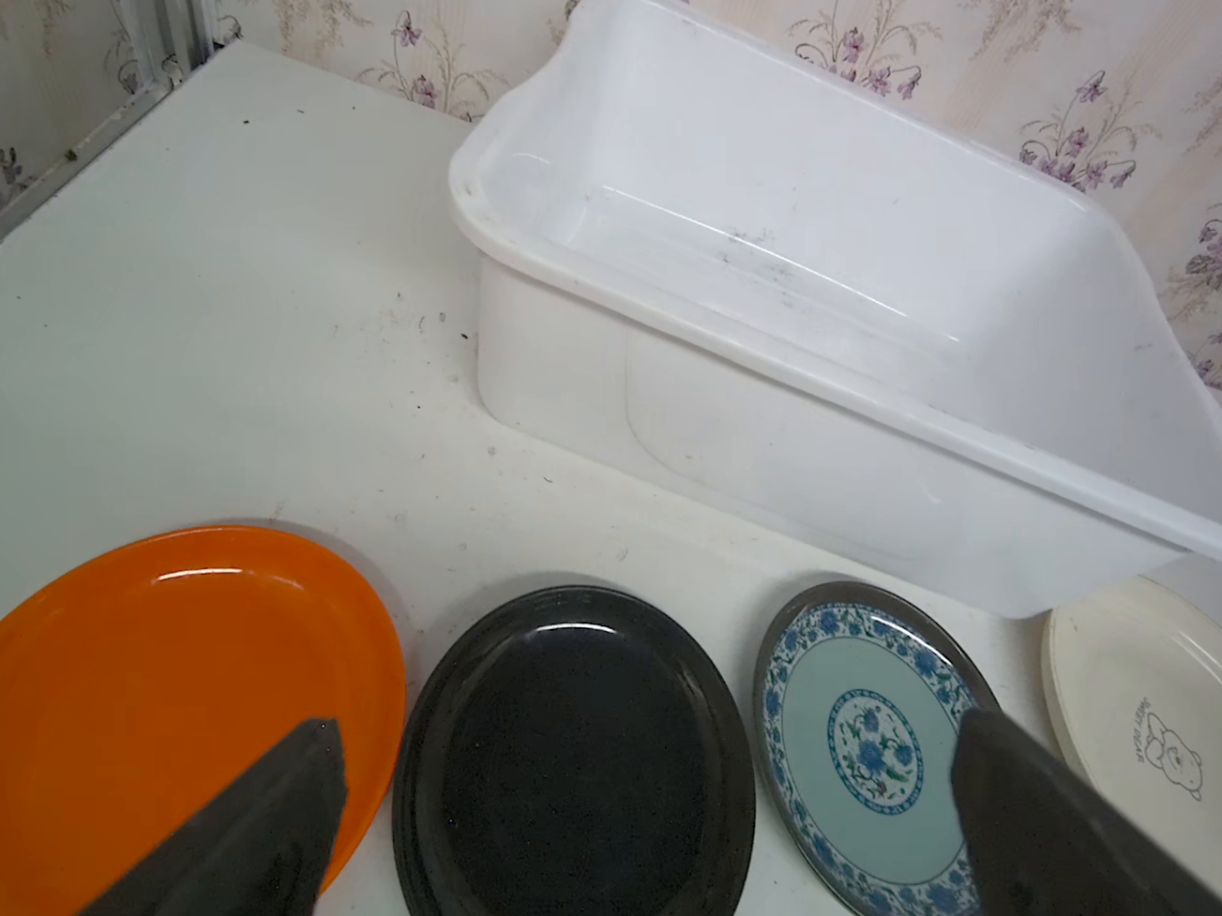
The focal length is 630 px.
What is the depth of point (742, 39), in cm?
45.8
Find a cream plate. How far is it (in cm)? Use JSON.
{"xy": [1182, 732], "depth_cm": 39.5}
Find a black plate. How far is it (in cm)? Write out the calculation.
Pixel: (575, 771)
Edges: (396, 773), (751, 773)
Size in the image = 751 - 396 = 355 px
Real size: about 15.0 cm
Distance = focal length * real size / size in the image = 630 * 15.0 / 355 = 26.6 cm
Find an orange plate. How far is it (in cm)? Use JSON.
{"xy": [125, 693], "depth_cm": 22.8}
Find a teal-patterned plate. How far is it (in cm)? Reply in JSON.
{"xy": [868, 685], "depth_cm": 34.0}
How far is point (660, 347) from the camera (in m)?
0.272
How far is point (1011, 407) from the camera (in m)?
0.493
